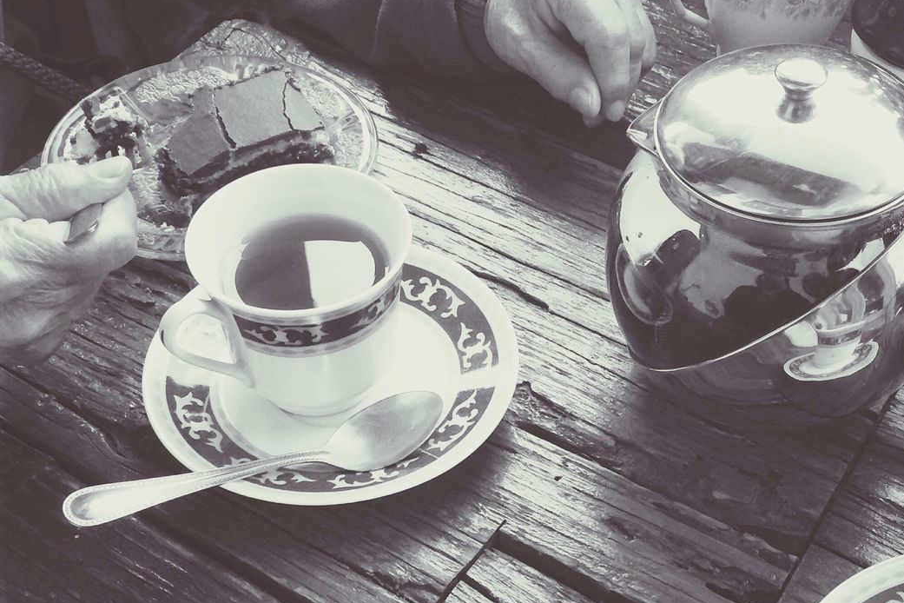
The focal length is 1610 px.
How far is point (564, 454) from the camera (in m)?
0.624
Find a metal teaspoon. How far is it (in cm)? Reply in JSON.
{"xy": [339, 449], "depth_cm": 60.8}
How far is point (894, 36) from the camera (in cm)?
66.6
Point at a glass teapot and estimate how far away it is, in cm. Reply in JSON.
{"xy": [807, 238], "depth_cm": 54.3}
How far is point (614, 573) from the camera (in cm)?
58.6
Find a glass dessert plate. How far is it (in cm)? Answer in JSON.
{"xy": [175, 106], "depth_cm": 76.3}
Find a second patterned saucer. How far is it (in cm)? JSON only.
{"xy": [427, 357], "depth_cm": 64.8}
